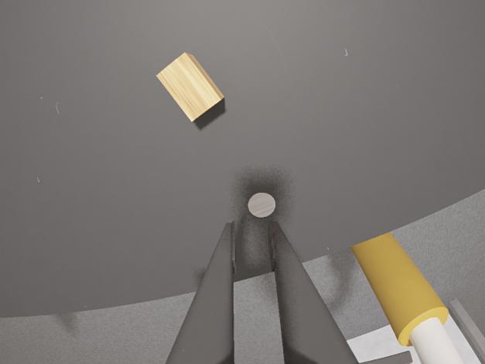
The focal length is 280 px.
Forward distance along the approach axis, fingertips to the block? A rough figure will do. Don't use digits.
Eight centimetres.
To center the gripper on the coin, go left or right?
Right.
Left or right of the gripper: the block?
Left.
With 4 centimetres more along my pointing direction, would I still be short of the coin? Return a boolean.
True
